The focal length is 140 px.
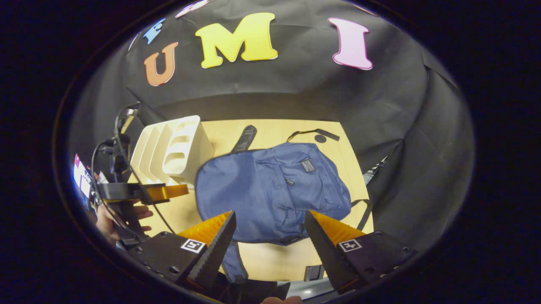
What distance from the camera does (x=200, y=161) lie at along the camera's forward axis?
16.25 inches

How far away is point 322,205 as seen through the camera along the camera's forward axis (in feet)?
1.086

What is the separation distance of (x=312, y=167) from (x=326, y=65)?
0.441 m

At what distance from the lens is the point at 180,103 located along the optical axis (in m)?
0.589

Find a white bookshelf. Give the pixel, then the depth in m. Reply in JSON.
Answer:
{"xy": [173, 152], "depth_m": 0.353}

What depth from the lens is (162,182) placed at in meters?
0.391

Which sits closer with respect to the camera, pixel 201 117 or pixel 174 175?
pixel 174 175

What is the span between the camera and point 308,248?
0.937 ft

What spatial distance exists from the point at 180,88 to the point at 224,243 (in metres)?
0.789

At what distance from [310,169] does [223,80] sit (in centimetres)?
56.4

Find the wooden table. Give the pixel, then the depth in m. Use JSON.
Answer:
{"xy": [270, 126], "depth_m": 0.635}

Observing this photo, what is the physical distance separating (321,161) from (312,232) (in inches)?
13.01

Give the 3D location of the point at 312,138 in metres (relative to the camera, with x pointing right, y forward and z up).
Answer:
(0.184, 0.569, 0.086)

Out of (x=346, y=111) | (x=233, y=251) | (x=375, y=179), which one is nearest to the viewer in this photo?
(x=233, y=251)

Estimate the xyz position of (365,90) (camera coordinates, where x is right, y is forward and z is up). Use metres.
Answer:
(0.401, 0.403, 0.315)

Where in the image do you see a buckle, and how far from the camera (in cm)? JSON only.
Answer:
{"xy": [321, 138], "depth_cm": 56.4}

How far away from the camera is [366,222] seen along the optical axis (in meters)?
0.305

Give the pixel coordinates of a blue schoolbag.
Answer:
[270, 190]

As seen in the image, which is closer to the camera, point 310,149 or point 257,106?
point 310,149

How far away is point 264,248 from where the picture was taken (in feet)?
0.977

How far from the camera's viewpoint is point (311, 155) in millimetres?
423

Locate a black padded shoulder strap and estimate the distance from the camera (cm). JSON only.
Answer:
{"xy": [245, 139], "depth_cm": 58.2}
